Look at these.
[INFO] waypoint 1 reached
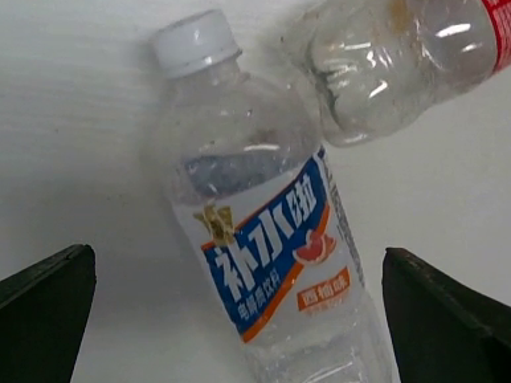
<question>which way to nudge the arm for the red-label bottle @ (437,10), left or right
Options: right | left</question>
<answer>right</answer>
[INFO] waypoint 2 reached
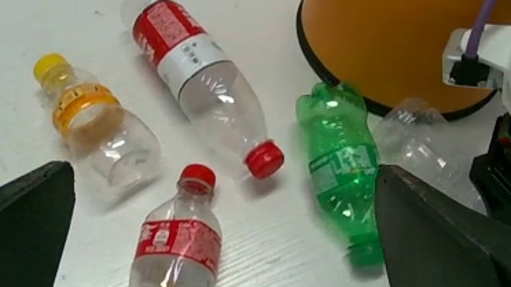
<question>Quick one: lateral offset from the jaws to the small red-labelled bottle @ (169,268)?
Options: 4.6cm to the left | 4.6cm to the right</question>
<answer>4.6cm to the left</answer>
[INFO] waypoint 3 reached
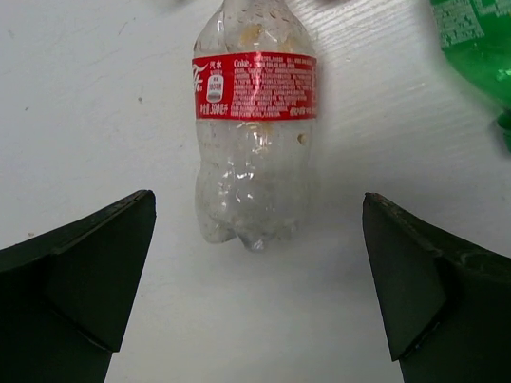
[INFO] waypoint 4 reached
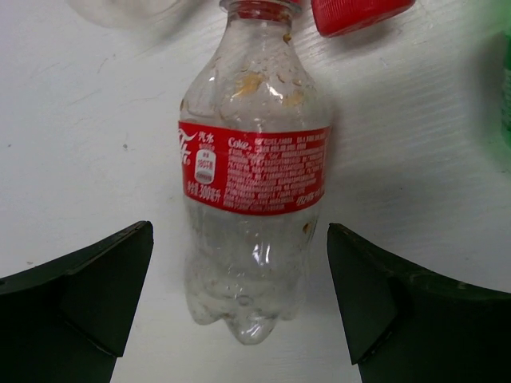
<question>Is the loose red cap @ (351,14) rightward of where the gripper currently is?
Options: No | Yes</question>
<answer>Yes</answer>
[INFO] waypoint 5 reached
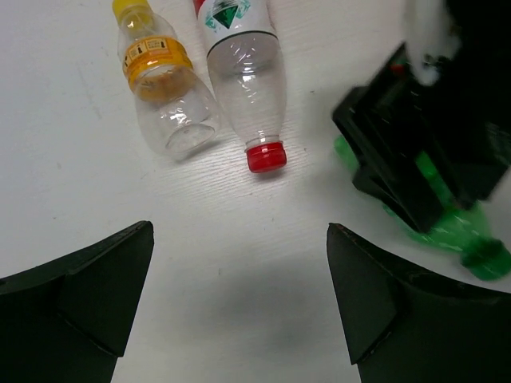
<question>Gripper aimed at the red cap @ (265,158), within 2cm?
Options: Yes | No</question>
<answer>No</answer>
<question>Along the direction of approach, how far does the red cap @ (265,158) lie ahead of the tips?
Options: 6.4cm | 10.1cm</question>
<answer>10.1cm</answer>
